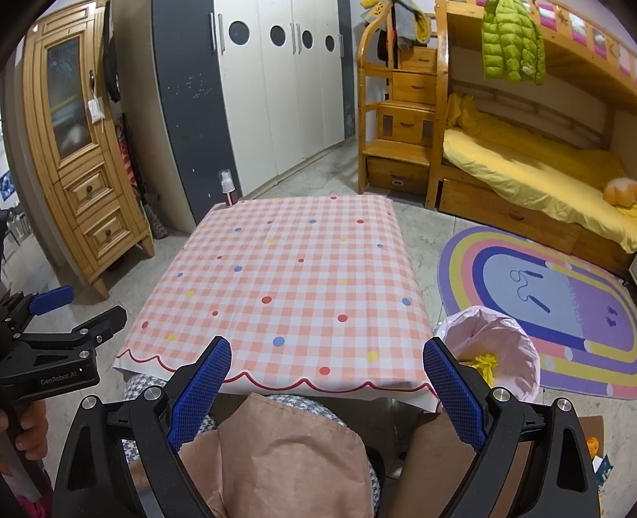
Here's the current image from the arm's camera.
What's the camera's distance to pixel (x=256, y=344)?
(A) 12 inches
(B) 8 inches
A
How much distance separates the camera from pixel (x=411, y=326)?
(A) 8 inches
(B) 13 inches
B
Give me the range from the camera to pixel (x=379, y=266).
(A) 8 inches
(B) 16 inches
B
